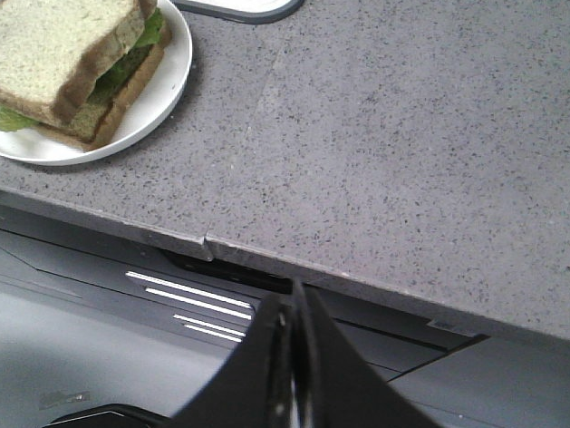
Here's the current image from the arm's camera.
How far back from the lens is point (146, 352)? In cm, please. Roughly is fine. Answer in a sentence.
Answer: It's about 116 cm away.
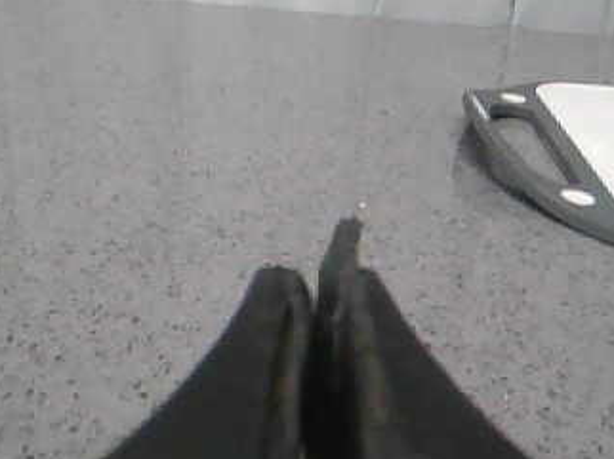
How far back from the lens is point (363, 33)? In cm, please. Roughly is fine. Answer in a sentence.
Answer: It's about 71 cm away.
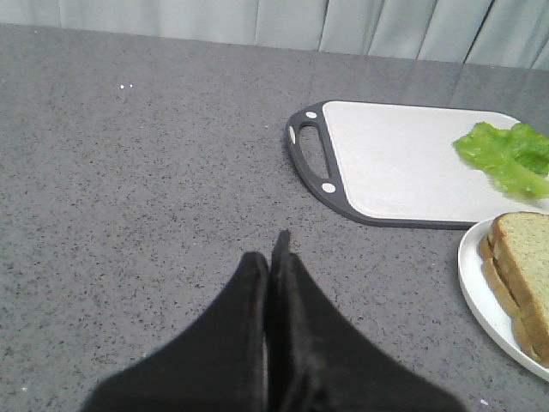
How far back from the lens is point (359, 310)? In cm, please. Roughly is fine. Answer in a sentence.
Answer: It's about 35 cm away.
